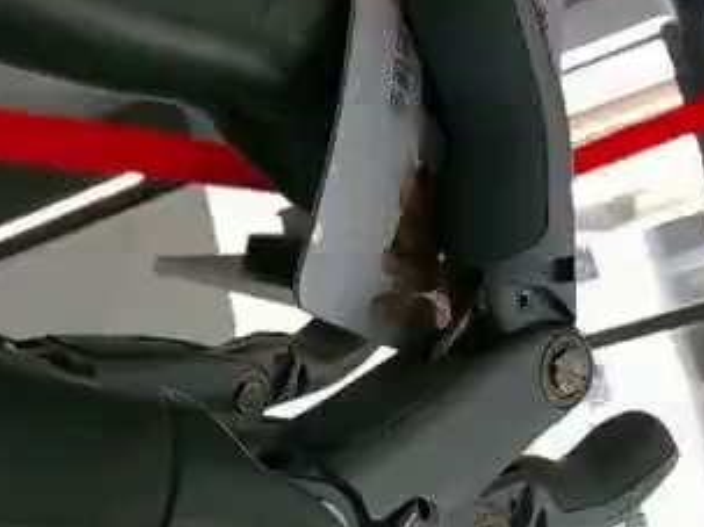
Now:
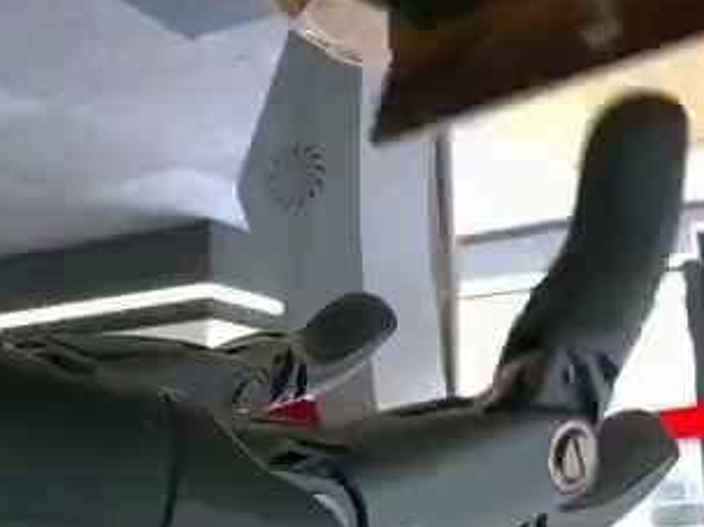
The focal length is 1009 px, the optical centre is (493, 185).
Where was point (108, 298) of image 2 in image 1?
[99, 183]
